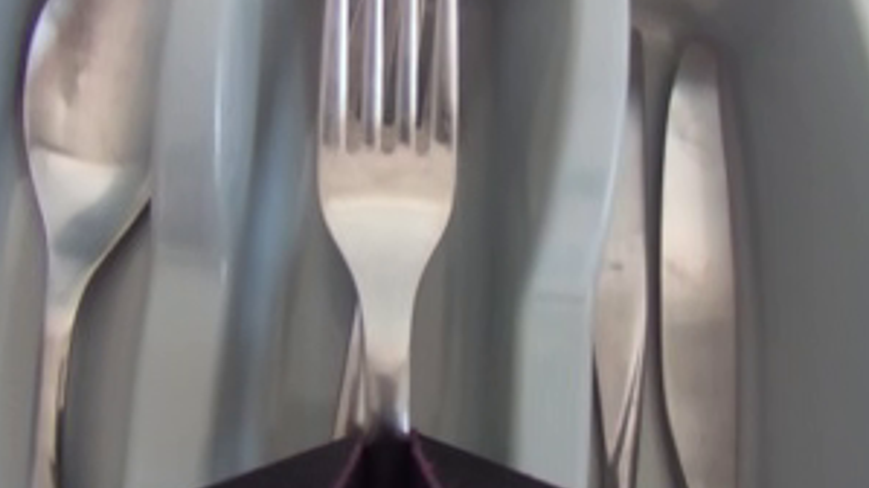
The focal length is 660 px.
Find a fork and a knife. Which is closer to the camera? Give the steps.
Fork: at (385, 132), depth: about 11.4 cm
Knife: at (696, 178), depth: about 14.6 cm
Depths: 11.4 < 14.6
Answer: fork
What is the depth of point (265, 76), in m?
0.133
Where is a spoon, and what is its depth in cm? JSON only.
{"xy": [94, 50], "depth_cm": 12.4}
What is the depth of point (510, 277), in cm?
11.7
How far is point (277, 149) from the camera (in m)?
0.135
